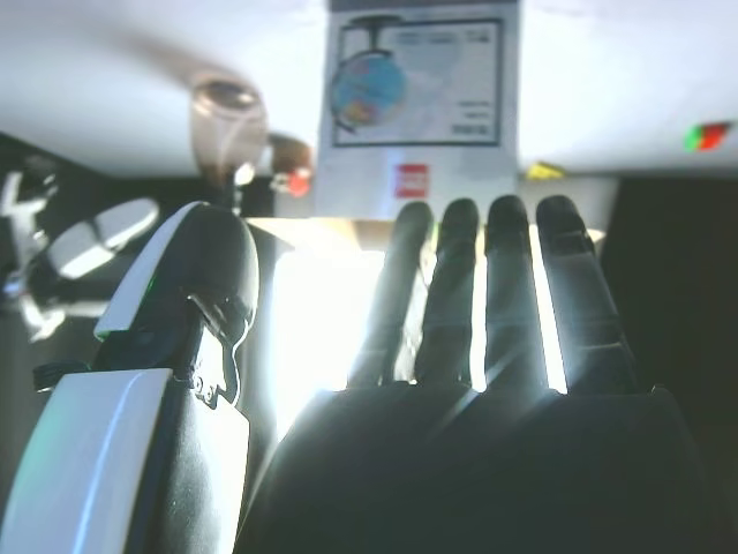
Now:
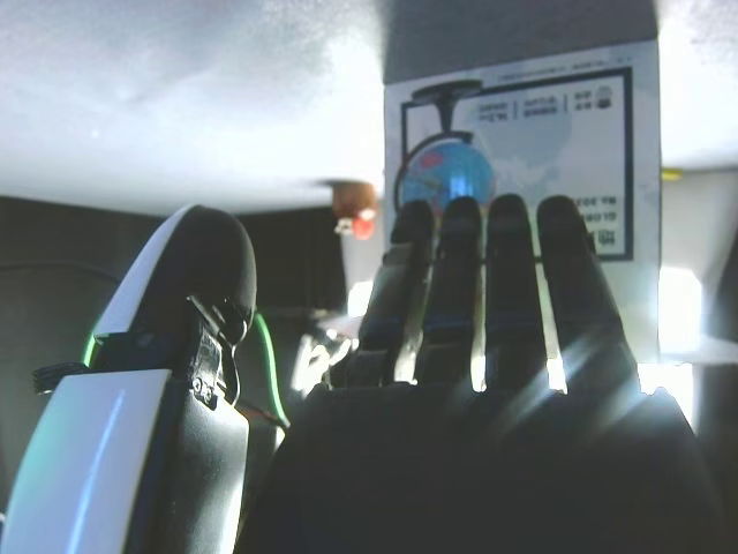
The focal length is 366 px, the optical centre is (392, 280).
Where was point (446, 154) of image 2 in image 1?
[372, 65]
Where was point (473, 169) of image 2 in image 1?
[392, 78]
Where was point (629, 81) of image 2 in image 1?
[501, 26]
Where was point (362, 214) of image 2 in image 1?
[300, 171]
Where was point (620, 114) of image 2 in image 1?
[495, 48]
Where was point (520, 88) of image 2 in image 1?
[428, 24]
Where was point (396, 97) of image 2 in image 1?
[336, 21]
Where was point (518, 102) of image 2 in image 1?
[426, 33]
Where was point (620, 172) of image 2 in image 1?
[493, 85]
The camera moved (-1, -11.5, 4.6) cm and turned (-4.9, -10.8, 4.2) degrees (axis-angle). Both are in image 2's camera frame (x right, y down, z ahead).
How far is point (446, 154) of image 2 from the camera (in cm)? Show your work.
Same point in image 1: (372, 65)
Lens distortion: small
With the camera's turn undone = (372, 65) rotated by (4.9, 10.8, -4.2) degrees = (424, 19)
Shift in y = 19 - 154 = -135 px
Pixels from centre = 19 - 280 = -261 px
Depth = (focal length * move down - pixels from centre * move ahead) / shift = (366 * (-11.5) - (-261) * 4.6) / (-135) = (-4209 - (-1200.6)) / (-135) = -3008.4 / (-135) = 22.3 cm
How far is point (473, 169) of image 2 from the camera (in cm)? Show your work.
Same point in image 1: (392, 78)
Lens distortion: small
With the camera's turn undone = (392, 78) rotated by (4.9, 10.8, -4.2) degrees = (446, 30)
Shift in y = 30 - 169 = -139 px
Pixels from centre = 30 - 280 = -250 px
Depth = (focal length * move down - pixels from centre * move ahead) / shift = (366 * (-11.5) - (-250) * 4.6) / (-139) = (-4209 - (-1150)) / (-139) = -3059 / (-139) = 22.0 cm
